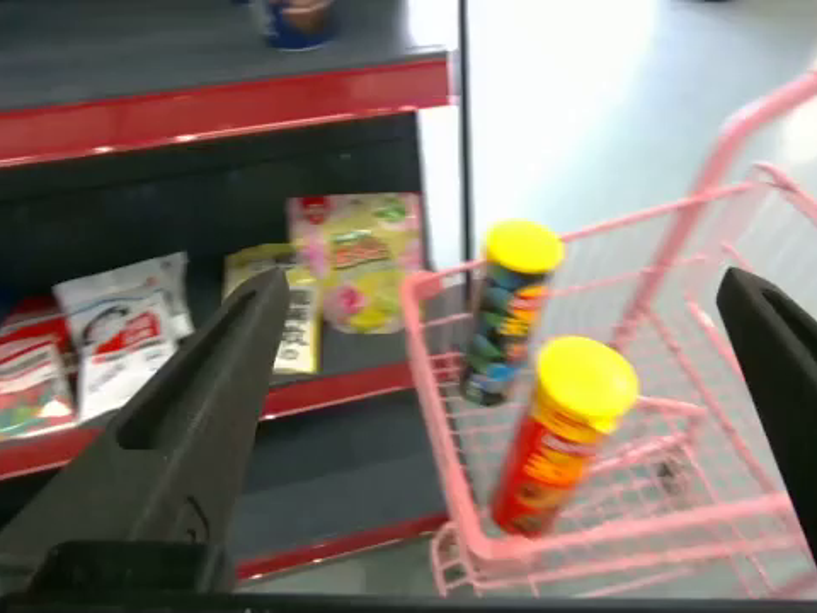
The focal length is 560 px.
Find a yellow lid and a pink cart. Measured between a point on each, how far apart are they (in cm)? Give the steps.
Yellow lid: at (525, 247), depth ≈ 49.2 cm
Pink cart: at (688, 494), depth ≈ 113.8 cm
Offset in the image plane ≈ 59.9 cm
Depth offset = 113.8 - 49.2 = 64.6 cm
Distance = sqrt(offset in the image plane^2 + depth offset^2) = sqrt(59.9^2 + 64.6^2) = 88.1 cm
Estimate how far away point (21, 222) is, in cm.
82.0
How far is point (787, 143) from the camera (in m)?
2.257
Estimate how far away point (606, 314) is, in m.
1.598
